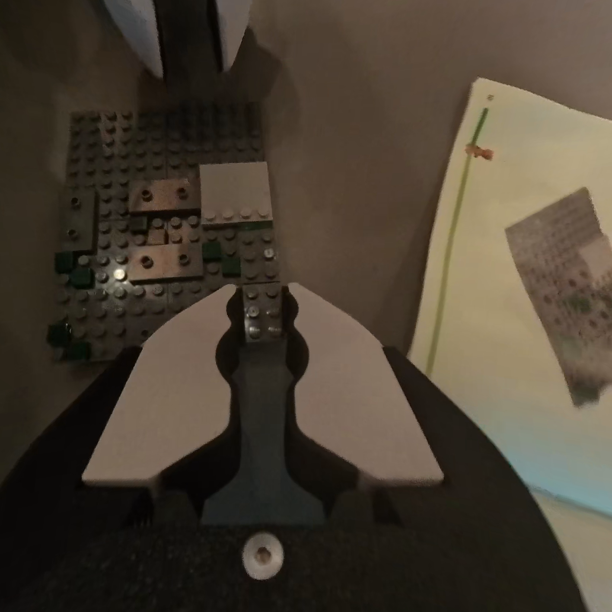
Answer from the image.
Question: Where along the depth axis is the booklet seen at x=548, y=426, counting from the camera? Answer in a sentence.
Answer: As far as I can tell, the booklet seen at x=548, y=426 is 146 mm from the camera.

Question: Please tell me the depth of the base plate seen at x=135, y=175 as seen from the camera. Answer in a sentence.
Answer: The depth of the base plate seen at x=135, y=175 is 164 mm.

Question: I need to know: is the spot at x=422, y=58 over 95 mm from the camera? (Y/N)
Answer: Y

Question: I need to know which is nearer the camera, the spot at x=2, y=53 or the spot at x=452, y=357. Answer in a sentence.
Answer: The spot at x=2, y=53 and the spot at x=452, y=357 differ in depth, and the closer of them is the spot at x=452, y=357.

